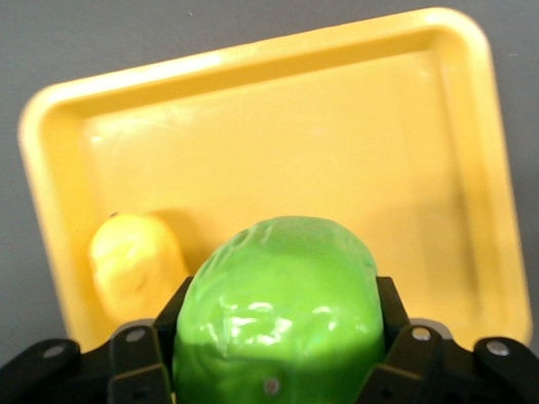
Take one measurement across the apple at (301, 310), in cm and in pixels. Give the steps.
Actual size ≈ 5.9 cm
Edge pixels: (180, 310), (381, 310)
Size in pixels = 381 - 180 = 201 px
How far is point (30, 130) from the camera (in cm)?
26.9
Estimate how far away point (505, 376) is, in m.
0.09
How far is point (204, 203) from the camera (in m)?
0.31
